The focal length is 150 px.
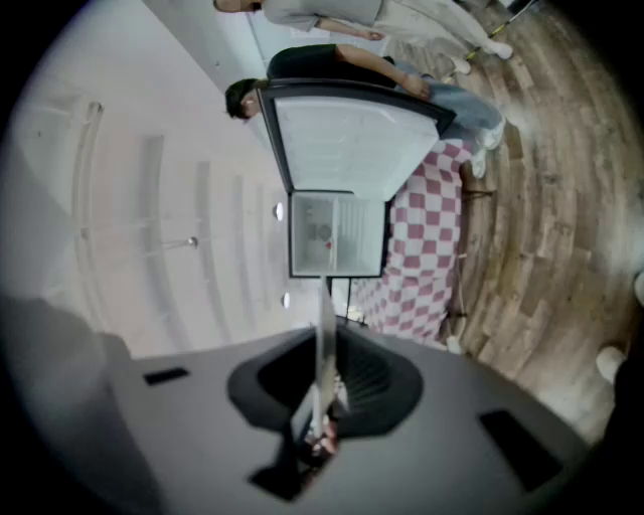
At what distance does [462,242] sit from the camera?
0.865 m

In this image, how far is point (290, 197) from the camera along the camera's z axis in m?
0.605

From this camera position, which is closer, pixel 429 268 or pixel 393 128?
pixel 393 128

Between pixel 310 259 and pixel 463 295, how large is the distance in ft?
4.001

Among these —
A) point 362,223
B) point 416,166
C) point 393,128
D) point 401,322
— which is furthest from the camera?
point 362,223

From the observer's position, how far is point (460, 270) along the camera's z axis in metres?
0.937

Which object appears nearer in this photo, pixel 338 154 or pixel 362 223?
pixel 338 154

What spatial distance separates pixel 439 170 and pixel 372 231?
1.412 feet

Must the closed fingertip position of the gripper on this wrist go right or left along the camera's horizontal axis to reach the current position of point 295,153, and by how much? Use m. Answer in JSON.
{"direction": "left", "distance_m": 0.076}

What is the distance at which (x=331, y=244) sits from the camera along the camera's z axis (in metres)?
0.778

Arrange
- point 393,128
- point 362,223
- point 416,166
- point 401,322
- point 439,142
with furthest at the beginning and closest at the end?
point 362,223
point 401,322
point 439,142
point 416,166
point 393,128

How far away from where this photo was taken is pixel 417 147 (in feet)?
1.031

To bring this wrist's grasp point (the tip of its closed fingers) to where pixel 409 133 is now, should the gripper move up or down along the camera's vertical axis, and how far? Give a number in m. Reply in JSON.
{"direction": "up", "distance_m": 0.351}

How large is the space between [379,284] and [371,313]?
22.7 cm

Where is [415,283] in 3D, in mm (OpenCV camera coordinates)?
(411, 130, 623)

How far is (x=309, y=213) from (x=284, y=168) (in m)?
0.394

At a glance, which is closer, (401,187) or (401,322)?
(401,187)

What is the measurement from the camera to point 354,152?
38.3cm

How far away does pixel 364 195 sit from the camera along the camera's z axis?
54.2 cm

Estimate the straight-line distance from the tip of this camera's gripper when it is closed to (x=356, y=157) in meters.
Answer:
0.463

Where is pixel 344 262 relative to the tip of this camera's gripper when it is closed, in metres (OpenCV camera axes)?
(0.126, -0.009, 0.779)

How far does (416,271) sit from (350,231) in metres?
0.408

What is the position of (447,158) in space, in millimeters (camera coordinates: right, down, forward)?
(554, -435, 504)

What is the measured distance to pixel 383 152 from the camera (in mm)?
371

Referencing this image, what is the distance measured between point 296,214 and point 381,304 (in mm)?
623

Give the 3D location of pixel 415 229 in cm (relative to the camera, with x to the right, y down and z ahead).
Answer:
(37.1, -10.1, 56.4)

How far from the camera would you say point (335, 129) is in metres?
0.308
